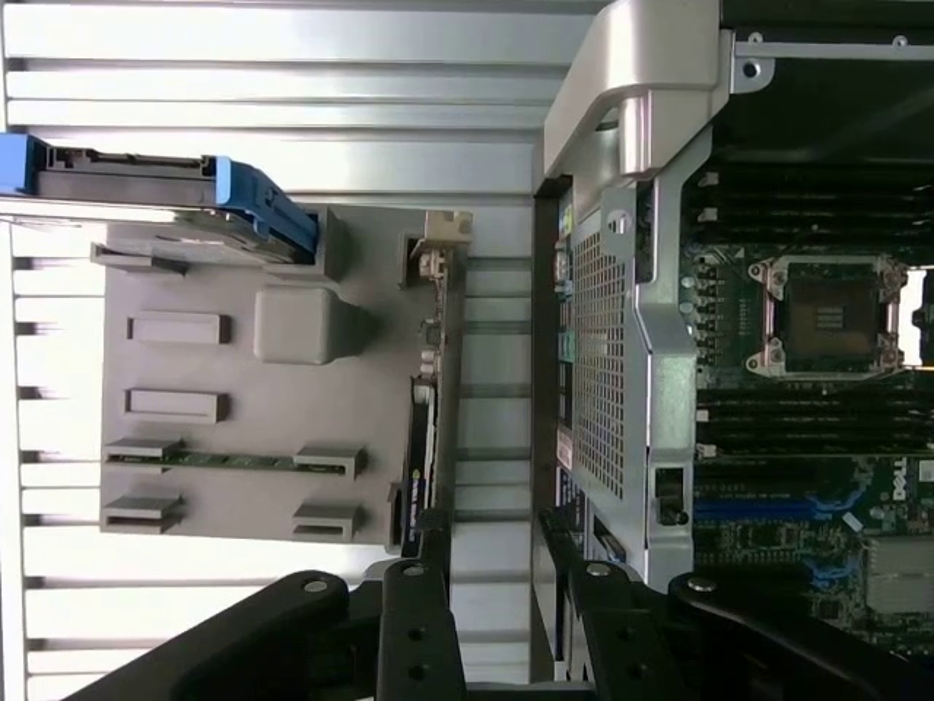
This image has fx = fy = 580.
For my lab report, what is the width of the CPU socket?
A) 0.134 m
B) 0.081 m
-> B) 0.081 m
